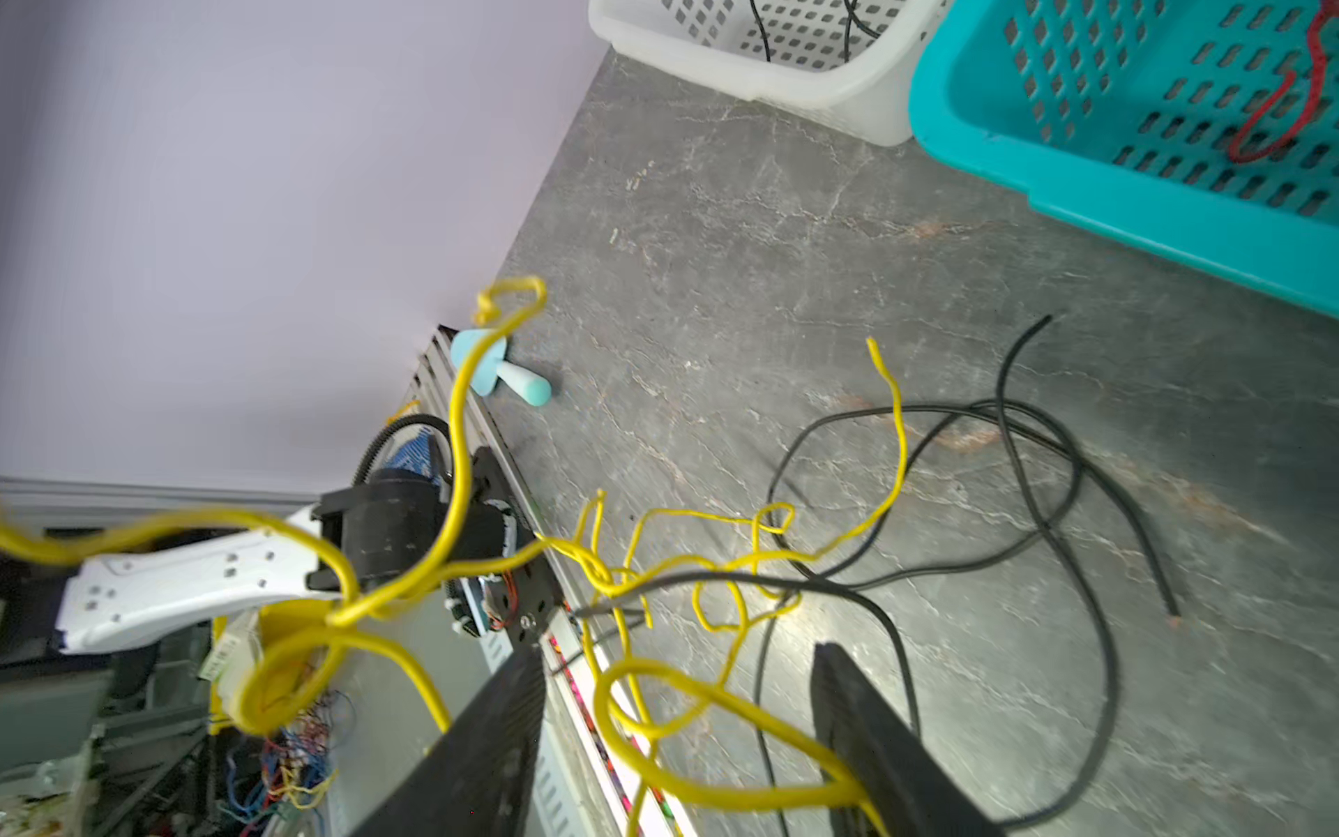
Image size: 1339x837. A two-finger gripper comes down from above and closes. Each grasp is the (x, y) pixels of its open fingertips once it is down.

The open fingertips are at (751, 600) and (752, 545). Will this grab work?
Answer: Yes

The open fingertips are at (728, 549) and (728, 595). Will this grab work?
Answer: Yes

